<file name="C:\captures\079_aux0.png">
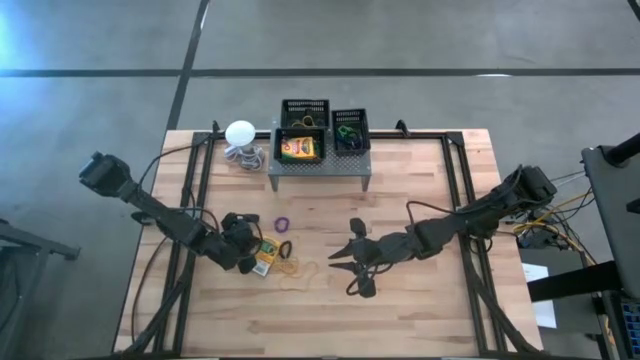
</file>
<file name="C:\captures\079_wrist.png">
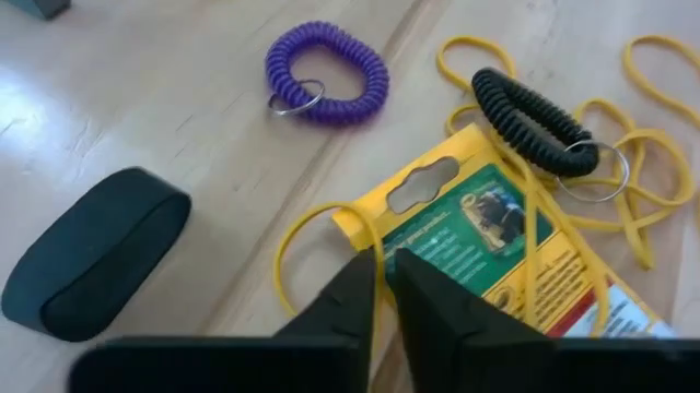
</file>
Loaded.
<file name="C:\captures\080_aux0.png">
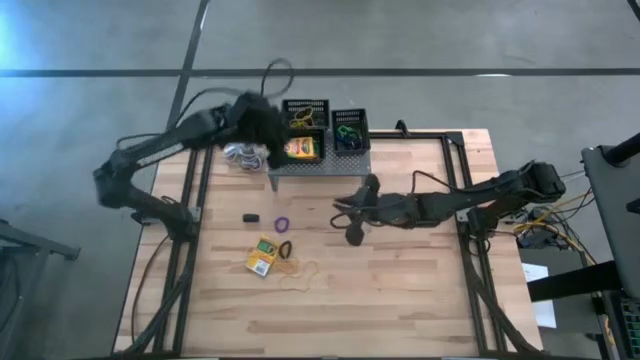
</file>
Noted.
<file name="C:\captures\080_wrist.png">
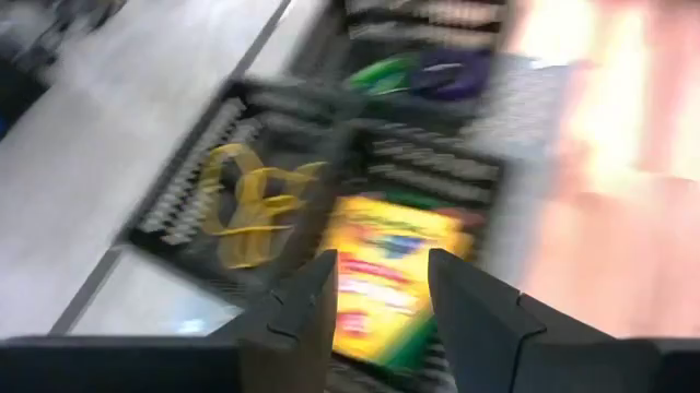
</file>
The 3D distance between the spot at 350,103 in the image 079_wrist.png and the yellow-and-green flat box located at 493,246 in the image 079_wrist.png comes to 7.7 cm.
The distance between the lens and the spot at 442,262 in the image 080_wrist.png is 9.5 cm.
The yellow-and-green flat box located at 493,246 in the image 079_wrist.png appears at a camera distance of 11.9 cm.
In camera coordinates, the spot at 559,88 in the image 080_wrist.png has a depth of 27.9 cm.
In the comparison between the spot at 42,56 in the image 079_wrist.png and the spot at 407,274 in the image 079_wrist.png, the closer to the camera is the spot at 407,274 in the image 079_wrist.png.
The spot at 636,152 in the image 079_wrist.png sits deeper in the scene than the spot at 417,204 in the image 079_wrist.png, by 3.1 cm.
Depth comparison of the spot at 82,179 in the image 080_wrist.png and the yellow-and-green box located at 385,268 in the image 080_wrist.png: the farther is the spot at 82,179 in the image 080_wrist.png.
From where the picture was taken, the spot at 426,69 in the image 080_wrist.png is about 28.7 cm away.
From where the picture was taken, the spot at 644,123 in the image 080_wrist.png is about 39.5 cm away.
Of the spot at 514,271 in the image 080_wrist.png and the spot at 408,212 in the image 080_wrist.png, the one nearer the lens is the spot at 408,212 in the image 080_wrist.png.
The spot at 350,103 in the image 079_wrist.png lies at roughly 14.3 cm from the camera.
